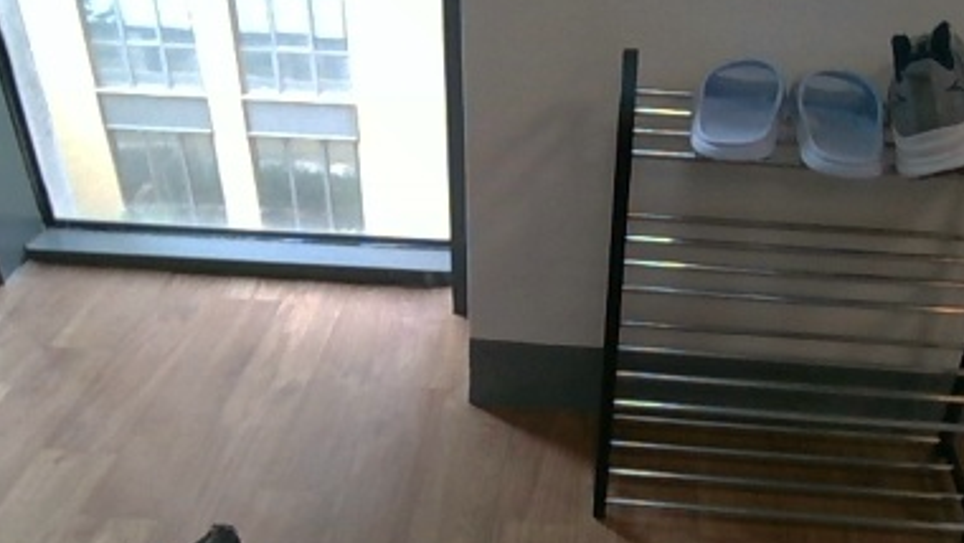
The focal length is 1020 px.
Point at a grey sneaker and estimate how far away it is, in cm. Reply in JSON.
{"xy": [937, 117], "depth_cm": 93.4}
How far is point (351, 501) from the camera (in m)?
1.26
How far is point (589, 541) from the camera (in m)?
1.20
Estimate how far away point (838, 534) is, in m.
1.22
